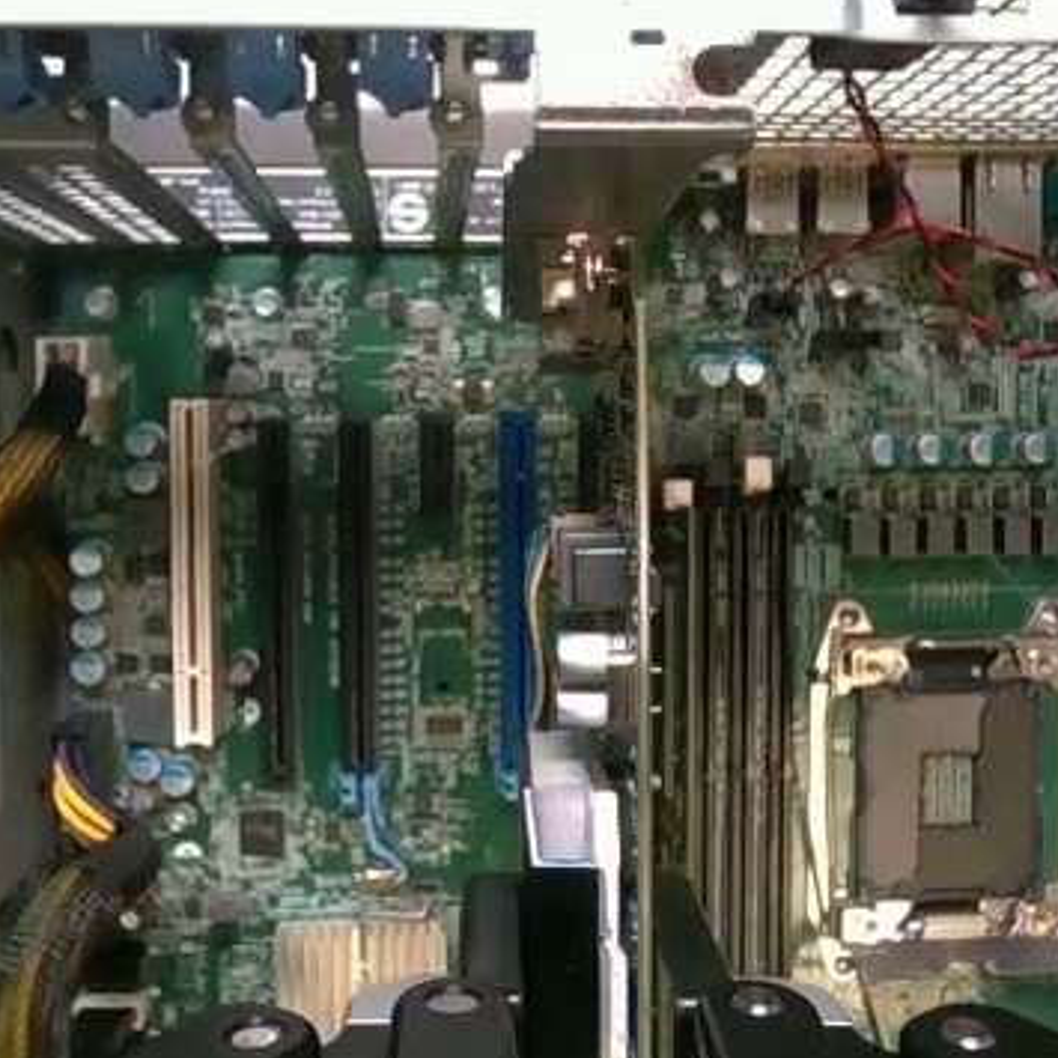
1. How much jaw opening does the bare processor socket at pixel column 946, row 770 require?
Roughly 4.8 cm.
